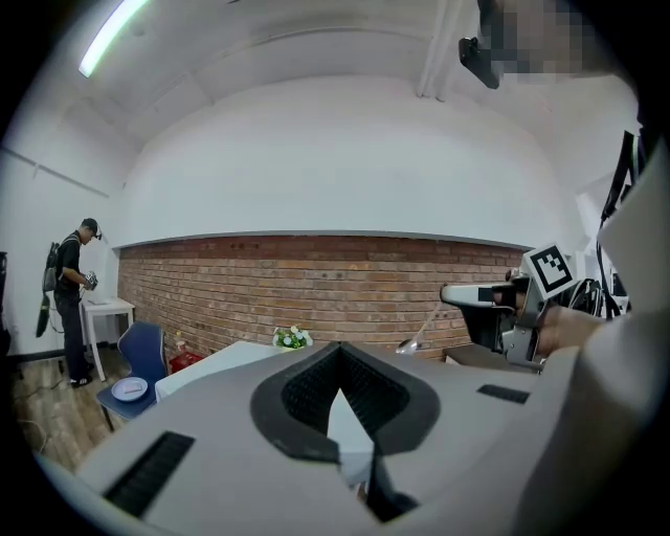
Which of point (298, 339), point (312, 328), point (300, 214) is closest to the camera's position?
point (298, 339)

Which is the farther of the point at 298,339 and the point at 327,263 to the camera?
the point at 327,263

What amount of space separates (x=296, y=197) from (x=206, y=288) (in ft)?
2.94

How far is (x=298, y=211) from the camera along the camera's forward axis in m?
0.80

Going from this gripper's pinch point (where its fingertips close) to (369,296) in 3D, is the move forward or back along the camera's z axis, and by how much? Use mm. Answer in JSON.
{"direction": "forward", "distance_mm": 764}

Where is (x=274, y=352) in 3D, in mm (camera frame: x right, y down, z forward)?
(-344, 489, 806)

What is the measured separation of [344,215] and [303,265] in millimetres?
373

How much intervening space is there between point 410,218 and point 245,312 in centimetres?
112.4

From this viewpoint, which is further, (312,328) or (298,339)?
(312,328)

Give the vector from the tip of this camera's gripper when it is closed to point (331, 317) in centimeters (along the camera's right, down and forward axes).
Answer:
(-2.9, 23.8, 76.5)

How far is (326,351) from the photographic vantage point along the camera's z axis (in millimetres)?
94

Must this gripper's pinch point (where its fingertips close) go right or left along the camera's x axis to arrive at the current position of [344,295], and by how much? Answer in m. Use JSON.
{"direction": "right", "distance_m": 0.048}

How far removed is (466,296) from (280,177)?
995mm

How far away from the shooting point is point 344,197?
0.79 m

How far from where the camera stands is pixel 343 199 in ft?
2.60

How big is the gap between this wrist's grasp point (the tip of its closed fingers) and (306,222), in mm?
755

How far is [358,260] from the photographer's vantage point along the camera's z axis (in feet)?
2.94

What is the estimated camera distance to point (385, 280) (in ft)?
2.88

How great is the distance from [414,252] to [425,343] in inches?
22.03

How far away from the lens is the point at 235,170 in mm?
856

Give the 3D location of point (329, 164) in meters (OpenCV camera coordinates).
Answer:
(-0.033, -0.587, 0.815)

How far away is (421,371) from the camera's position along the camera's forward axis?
0.212ft

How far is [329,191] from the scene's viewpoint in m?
0.80

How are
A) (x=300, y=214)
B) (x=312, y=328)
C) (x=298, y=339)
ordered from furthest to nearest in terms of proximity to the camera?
(x=312, y=328) > (x=300, y=214) > (x=298, y=339)

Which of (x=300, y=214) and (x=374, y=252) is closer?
(x=300, y=214)

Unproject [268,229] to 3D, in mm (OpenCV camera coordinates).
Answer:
(-358, -200, 801)

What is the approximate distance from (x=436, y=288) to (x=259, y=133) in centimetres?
159.7
